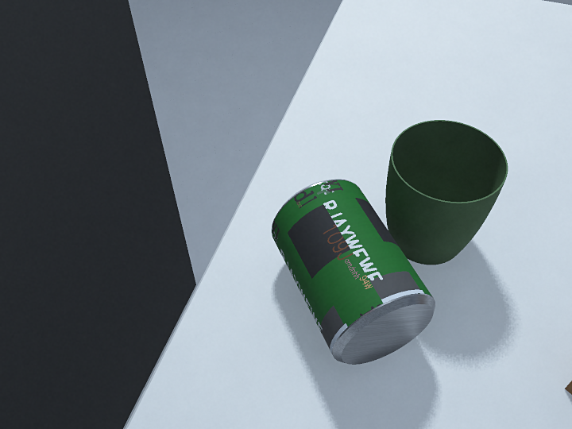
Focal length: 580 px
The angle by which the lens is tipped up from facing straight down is 38°.
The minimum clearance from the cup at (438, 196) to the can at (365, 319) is 1.1 centimetres.
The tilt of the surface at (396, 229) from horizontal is 81°.
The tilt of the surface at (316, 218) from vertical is 67°.
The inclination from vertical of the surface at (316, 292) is 26°.
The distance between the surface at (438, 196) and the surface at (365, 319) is 17.0 centimetres.
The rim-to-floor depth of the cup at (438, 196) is 8.0 centimetres.
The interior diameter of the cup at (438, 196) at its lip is 7.7 centimetres.
